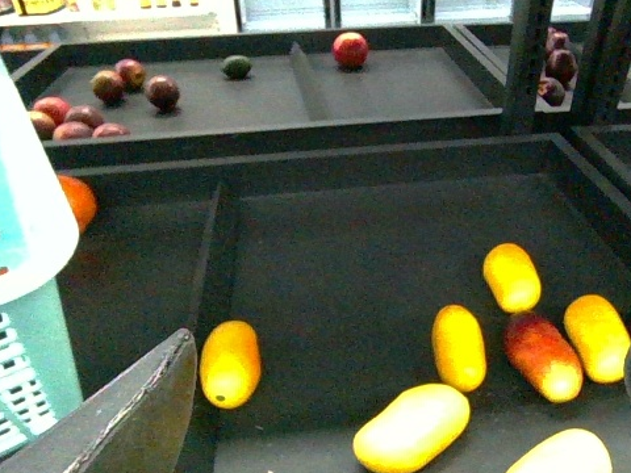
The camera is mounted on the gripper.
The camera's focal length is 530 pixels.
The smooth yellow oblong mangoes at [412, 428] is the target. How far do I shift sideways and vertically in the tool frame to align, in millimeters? right by 34 mm, then down by 339 mm
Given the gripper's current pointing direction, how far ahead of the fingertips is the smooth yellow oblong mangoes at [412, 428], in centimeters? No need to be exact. 26 cm
